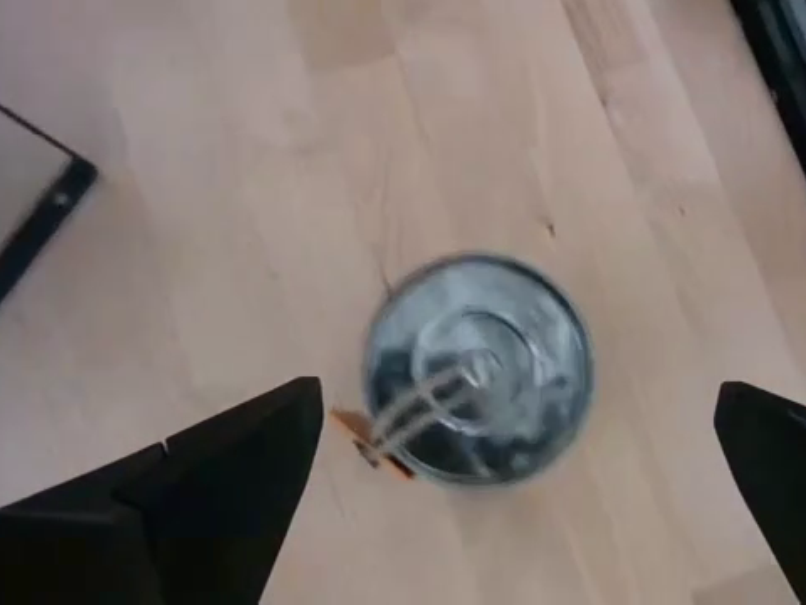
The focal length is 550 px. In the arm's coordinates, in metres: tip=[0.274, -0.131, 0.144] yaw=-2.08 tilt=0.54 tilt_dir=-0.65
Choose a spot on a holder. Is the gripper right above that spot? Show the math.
Holder: pixel (479, 370)
Spot straight below the gripper: (482, 406)
Error right in the image ≈ -0.002 m
Error up in the image ≈ 0.012 m
Image right, in the arm's axes = (cos(yaw), sin(yaw)) = (cos(-2.08), sin(-2.08)) = (-0.487, -0.873)
Image up, in the arm's axes = (-sin(yaw), cos(yaw)) = (0.873, -0.487)
Move = error right × image right + error up × image up = -0.002 × (-0.487, -0.873) + 0.012 × (0.873, -0.487) = (0.011, -0.004) m
Target = tip + move = (0.274, -0.131) + (0.011, -0.004) = (0.285, -0.135) m
Length of the move = √(0.011² + (-0.004)²) = 0.012 m
Lined up (within 0.02 m)? 0.012 < 0.02, so yes
